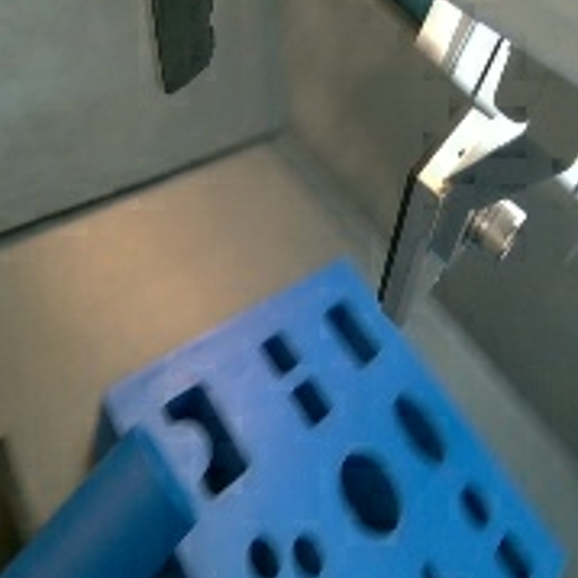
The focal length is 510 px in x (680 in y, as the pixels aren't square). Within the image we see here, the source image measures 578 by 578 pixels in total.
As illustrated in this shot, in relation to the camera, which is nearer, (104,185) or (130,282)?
(130,282)

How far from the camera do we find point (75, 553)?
18.1 cm

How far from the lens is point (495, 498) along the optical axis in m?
0.362

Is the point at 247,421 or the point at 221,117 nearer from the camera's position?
the point at 247,421

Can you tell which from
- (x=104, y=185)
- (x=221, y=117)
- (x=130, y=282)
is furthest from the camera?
(x=221, y=117)

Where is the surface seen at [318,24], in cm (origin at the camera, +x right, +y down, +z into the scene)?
(3.2, -22.1, 55.4)

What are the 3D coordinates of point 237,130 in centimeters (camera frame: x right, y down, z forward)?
(-5.6, -12.8, 53.7)

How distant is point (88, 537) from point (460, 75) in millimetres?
459

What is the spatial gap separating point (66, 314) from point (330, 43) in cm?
36.0

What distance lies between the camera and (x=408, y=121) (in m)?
0.524

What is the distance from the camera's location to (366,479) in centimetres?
34.6

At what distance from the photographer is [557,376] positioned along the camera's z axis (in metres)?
0.491

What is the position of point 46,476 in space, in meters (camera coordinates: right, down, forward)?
(-0.143, 0.083, 0.292)

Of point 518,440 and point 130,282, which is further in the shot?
point 518,440

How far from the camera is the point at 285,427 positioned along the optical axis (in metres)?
0.319

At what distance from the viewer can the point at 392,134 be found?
53.4 centimetres

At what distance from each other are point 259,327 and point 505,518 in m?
0.194

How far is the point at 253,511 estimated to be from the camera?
281mm

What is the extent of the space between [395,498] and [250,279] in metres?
0.189

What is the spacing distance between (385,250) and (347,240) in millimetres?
48

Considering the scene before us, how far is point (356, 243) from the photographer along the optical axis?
53.9 centimetres

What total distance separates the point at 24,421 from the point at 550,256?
45.1 cm

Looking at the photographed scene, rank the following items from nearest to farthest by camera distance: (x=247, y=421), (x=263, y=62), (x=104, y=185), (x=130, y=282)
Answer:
(x=247, y=421) → (x=130, y=282) → (x=104, y=185) → (x=263, y=62)
